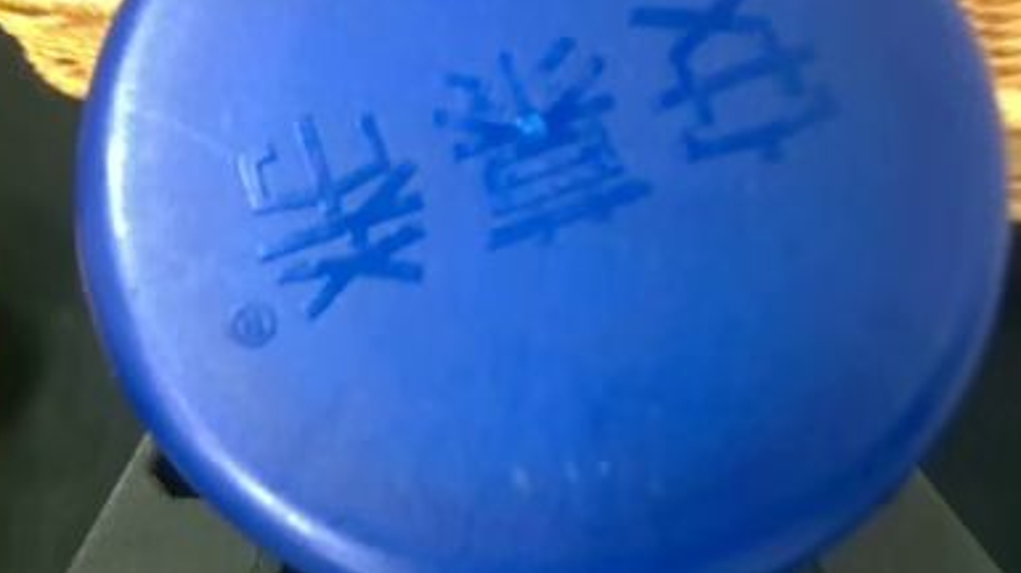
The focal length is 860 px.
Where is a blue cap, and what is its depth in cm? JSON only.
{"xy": [547, 232], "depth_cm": 6.0}
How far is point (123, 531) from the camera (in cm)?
7.7
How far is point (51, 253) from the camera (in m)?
0.247
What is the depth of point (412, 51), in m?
0.064
